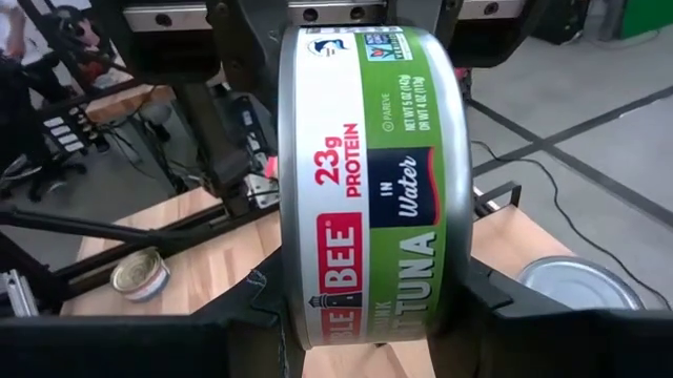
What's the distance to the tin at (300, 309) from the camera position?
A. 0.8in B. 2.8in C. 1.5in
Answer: B
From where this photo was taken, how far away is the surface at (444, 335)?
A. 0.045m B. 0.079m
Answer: B
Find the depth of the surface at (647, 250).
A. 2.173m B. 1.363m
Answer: B
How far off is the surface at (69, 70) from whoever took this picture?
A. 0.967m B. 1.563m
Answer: B
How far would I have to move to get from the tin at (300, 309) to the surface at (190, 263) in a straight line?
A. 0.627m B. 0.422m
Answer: A
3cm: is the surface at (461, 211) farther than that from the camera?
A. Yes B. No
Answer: A
